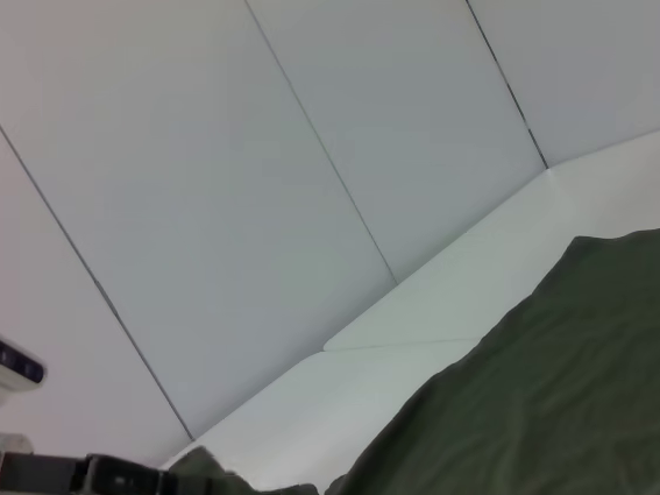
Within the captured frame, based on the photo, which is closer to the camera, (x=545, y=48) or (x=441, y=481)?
(x=441, y=481)

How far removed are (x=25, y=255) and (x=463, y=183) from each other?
2.207ft

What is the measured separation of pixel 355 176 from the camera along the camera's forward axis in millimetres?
1071

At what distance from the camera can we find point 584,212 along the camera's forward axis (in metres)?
0.899

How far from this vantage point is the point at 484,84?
1.205 meters

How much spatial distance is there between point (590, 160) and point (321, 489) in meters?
0.790

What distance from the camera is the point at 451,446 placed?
50.7 centimetres

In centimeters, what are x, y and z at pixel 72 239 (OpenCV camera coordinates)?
(-31.4, -1.0, 86.3)

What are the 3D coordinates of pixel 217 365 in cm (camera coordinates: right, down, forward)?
(-14.7, 15.3, 91.4)

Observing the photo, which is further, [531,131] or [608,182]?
[531,131]

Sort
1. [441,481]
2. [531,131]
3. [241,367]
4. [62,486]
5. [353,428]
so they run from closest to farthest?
[62,486] < [441,481] < [353,428] < [241,367] < [531,131]

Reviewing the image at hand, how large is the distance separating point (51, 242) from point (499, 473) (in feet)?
2.024

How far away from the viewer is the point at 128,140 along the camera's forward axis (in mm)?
918

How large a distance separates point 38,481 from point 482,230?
0.809 m

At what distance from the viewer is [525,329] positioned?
2.077ft

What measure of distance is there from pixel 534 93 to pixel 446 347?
639 millimetres

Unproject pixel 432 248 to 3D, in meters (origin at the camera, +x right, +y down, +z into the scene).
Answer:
(0.162, 0.002, 1.114)

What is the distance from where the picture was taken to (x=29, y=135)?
0.863 metres

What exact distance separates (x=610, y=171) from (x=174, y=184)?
615mm

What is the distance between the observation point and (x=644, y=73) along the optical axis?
3.382 feet

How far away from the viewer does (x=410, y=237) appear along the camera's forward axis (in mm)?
1098

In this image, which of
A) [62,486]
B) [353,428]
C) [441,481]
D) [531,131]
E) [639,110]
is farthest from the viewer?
[531,131]

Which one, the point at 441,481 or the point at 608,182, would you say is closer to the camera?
the point at 441,481
